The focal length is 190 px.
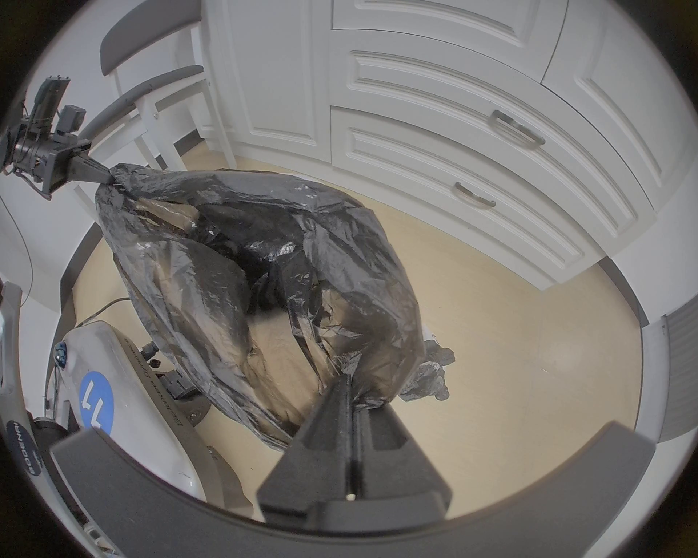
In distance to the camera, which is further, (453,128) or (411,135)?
(411,135)

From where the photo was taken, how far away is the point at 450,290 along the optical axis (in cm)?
44.9

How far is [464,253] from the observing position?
0.501 meters

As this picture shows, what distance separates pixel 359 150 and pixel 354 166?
0.054m

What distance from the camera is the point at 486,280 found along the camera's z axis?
1.530 ft

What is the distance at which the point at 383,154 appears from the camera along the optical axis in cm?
41.6

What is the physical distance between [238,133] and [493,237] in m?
0.953

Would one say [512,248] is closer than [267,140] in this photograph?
Yes

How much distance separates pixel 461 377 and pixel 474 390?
1.97 inches

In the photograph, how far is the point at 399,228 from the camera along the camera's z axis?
52.6 cm

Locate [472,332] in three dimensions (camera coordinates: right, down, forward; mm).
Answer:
(304, 130, 401)

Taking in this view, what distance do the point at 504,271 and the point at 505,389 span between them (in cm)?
34.3

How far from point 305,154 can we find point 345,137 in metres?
0.171

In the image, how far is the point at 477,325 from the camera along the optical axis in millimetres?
410

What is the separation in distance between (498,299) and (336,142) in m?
0.624

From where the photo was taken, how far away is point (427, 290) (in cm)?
44.5

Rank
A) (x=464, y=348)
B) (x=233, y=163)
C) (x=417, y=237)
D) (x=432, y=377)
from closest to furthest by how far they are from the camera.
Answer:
1. (x=432, y=377)
2. (x=464, y=348)
3. (x=417, y=237)
4. (x=233, y=163)

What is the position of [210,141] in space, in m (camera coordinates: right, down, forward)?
(-0.687, -0.688, 0.668)

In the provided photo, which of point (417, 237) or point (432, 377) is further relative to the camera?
point (417, 237)

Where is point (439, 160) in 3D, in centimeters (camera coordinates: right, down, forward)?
(20.7, -26.9, 35.9)

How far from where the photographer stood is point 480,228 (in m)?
0.435

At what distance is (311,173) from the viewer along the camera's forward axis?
598mm

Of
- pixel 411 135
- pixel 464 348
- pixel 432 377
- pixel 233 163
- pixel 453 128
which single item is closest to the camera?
pixel 432 377
